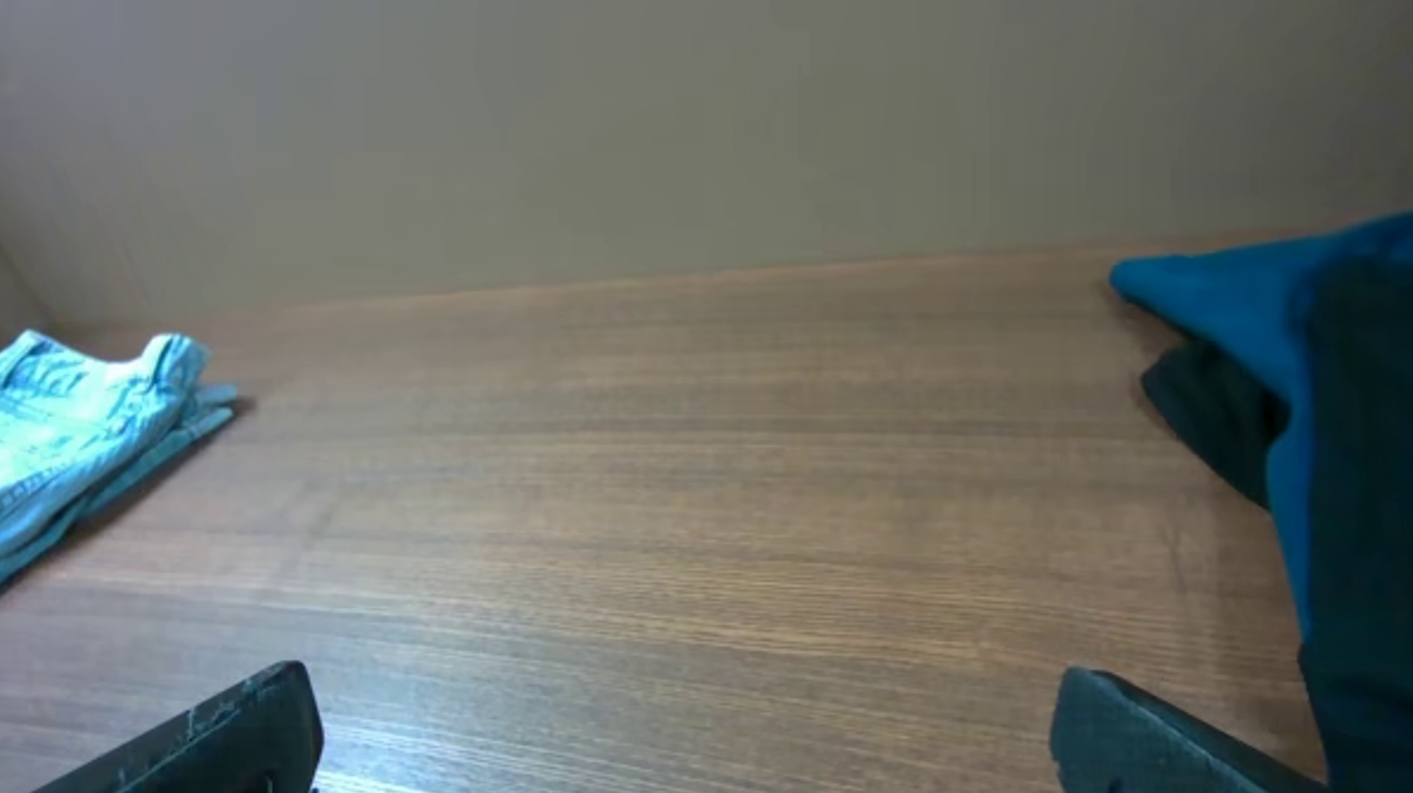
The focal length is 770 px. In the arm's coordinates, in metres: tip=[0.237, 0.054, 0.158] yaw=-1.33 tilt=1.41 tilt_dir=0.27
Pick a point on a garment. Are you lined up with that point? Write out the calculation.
Garment: pixel (1385, 474)
Spot straight below the gripper: below the picture
Gap right in the picture: about 0.233 m
Gap up in the picture: about 0.169 m
Picture right, in the arm's axes = (cos(yaw), sin(yaw)) = (cos(-1.33), sin(-1.33)) = (0.238, -0.971)
Picture up, in the arm's axes = (-sin(yaw), cos(yaw)) = (0.971, 0.238)
Move = gap right * picture right + gap up * picture up = 0.233 * (0.238, -0.971) + 0.169 * (0.971, 0.238) = (0.220, -0.186) m
Goal = tip + move = (0.237, 0.054) + (0.220, -0.186) = (0.457, -0.132) m
Length of the move = sqrt(0.220^2 + (-0.186)^2) = 0.288 m
Lined up (within 0.02 m)? 0.288 >= 0.02, so no
